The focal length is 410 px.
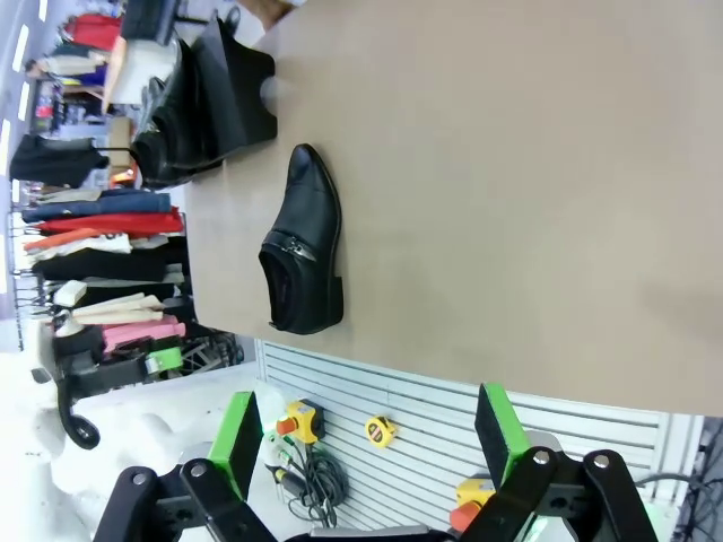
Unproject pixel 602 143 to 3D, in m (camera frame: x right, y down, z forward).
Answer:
(0.208, -0.118, 0.302)

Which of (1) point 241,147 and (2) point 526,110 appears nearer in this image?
(2) point 526,110

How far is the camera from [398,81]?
1.521ft

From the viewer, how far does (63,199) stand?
4.768 ft

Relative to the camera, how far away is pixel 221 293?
3.012ft

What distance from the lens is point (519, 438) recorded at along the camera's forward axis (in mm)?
104

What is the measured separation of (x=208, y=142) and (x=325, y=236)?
355 mm

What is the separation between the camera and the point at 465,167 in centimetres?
41.2

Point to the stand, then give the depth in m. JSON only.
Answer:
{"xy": [232, 95], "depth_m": 0.618}

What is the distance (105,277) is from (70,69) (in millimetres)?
3358

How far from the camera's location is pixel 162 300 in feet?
6.029

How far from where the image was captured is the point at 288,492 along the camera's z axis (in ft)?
3.443

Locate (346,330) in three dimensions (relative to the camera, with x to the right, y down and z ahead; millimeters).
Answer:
(-25, 74, 593)

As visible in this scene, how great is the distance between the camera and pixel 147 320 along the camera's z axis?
5.835 feet

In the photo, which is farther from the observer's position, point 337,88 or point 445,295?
point 337,88

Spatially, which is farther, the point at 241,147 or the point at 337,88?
the point at 241,147

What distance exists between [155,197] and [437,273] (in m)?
1.736

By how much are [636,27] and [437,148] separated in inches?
9.99
